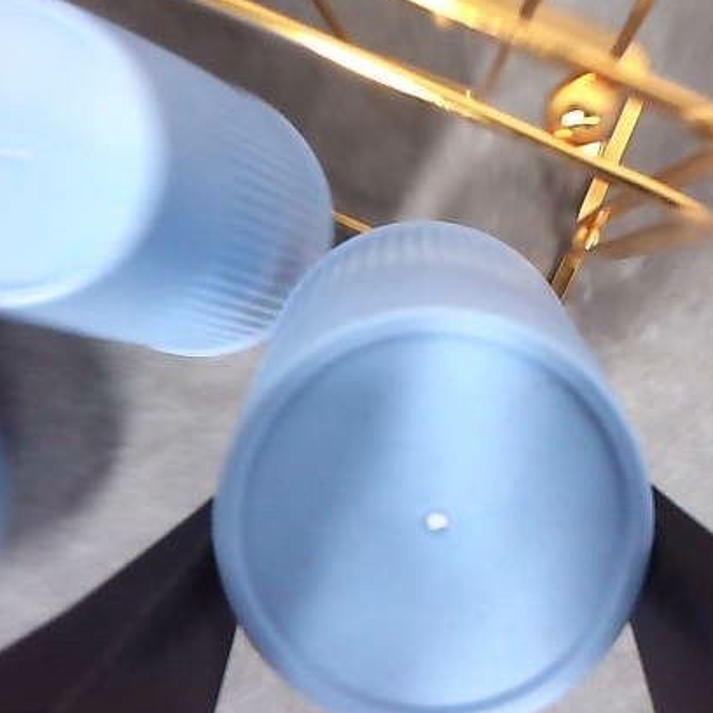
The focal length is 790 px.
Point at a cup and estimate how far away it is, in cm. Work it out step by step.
Pixel: (434, 504)
Endpoints: (241, 417), (647, 552)
Span in the image = sqrt((647 - 241)^2 + (552 - 417)^2) = 428 px
Real span ≈ 5.3 cm
Depth = focal length * real span / span in the image = 790 * 5.3 / 428 = 9.8 cm
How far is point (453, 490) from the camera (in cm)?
9.7
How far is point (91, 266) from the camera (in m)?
0.137
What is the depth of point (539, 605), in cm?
9.9
